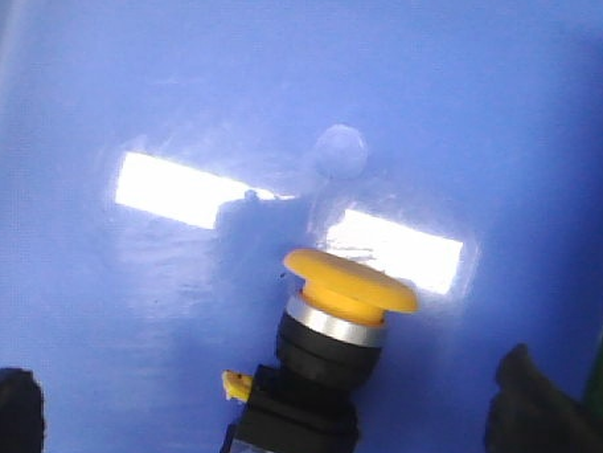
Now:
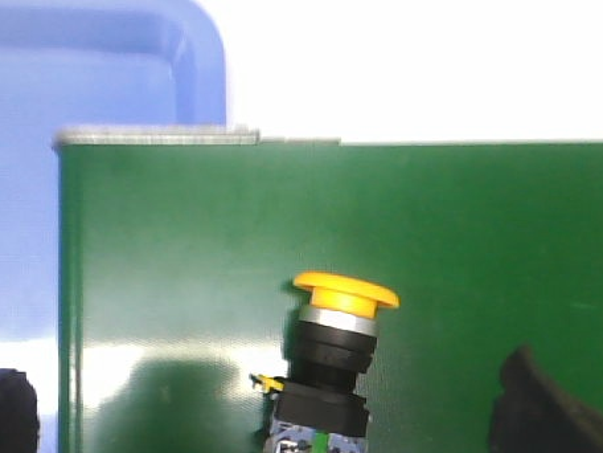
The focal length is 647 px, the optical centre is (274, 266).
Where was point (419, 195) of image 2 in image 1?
out of view
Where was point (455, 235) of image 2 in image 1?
out of view
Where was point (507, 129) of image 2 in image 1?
out of view
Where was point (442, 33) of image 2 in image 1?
out of view
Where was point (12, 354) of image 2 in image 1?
[416, 273]
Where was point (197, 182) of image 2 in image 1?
out of view
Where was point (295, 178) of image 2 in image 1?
out of view
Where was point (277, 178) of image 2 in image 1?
out of view
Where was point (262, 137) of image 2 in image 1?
out of view
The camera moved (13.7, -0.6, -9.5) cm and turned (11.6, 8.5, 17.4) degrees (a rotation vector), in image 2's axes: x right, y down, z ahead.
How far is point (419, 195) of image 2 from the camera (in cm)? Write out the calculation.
In image 1: out of view, so can't triangulate
Depth ≈ 25.4 cm
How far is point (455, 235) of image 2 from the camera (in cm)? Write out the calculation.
In image 1: out of view, so can't triangulate
Depth ≈ 25.4 cm
